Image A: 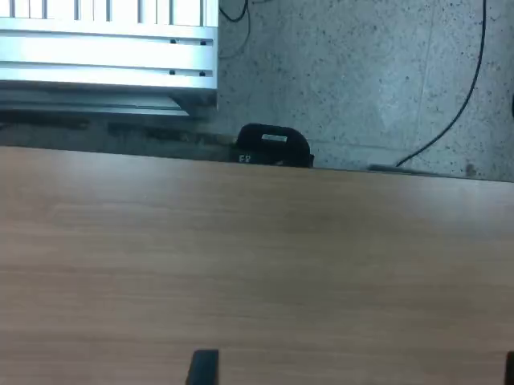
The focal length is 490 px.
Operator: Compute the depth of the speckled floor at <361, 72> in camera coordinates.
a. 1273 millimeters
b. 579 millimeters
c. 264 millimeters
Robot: a.
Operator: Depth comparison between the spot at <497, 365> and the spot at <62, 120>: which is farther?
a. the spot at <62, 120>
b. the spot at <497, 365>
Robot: a.
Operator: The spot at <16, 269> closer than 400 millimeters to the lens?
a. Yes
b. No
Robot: b.
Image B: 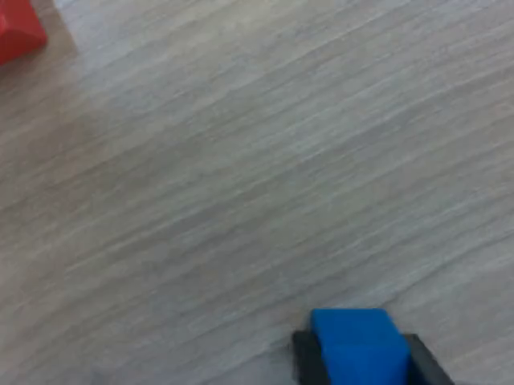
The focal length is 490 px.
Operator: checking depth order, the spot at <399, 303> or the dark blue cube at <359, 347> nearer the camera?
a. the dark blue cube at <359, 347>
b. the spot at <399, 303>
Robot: a.
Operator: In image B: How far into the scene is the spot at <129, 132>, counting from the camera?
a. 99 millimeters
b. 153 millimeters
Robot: b.
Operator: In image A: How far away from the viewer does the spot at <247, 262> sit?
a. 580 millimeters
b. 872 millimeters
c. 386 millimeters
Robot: a.
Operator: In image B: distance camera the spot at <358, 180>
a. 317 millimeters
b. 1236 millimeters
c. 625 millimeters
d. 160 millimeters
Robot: d.
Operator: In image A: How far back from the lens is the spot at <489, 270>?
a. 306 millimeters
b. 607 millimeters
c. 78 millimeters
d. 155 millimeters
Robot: b.
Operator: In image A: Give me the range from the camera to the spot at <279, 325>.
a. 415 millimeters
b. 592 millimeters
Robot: b.
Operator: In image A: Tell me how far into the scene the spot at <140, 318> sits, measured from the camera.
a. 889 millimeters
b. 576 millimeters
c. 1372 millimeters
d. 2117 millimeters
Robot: b.
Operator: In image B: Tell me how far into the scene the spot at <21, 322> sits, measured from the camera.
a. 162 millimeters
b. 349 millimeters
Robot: a.
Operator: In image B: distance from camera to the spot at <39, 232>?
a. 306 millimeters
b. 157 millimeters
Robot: b.
